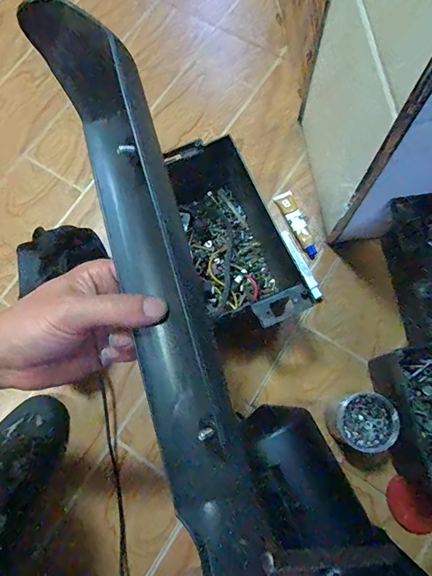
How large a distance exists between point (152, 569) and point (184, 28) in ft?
3.17

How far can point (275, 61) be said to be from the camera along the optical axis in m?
0.76

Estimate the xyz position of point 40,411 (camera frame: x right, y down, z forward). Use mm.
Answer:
(-258, 183, 567)

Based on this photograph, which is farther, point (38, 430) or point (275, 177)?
point (275, 177)

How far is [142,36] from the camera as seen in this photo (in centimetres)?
78.5

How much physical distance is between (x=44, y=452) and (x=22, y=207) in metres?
0.42

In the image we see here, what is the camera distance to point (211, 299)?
0.61 m

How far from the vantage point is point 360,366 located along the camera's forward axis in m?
0.59

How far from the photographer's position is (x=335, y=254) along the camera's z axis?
0.64 m

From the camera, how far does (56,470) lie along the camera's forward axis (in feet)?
1.84

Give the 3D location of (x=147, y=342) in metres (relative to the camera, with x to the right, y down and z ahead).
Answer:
(-0.047, 0.037, 0.265)

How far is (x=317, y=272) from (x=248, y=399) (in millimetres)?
233

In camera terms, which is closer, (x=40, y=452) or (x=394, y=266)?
(x=40, y=452)

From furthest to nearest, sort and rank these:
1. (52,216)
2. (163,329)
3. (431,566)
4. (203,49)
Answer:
(203,49), (52,216), (431,566), (163,329)

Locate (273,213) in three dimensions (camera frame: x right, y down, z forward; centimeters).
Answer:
(9.9, -12.8, 66.0)

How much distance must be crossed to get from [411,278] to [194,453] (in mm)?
484

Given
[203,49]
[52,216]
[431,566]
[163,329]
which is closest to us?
[163,329]

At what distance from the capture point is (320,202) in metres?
0.67

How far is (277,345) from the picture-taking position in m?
0.61

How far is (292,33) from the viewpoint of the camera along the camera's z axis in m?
0.73

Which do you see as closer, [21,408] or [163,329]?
[163,329]

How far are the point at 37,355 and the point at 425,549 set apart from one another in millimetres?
577

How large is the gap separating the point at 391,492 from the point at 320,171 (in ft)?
1.70
